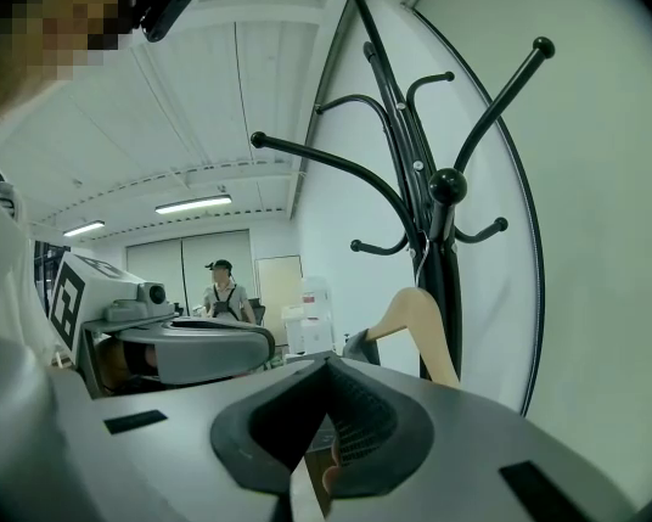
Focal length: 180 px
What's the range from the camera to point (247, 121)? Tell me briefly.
Point (247, 121) sits 60.2 in from the camera.
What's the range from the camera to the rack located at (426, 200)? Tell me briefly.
The rack located at (426, 200) sits 7.3 in from the camera.
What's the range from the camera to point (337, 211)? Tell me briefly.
Point (337, 211) sits 53.2 in from the camera.
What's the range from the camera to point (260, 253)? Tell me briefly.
Point (260, 253) sits 146.9 in from the camera.
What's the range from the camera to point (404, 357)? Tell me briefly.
Point (404, 357) sits 26.2 in from the camera.
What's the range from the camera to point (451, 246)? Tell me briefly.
Point (451, 246) sits 7.1 in from the camera.
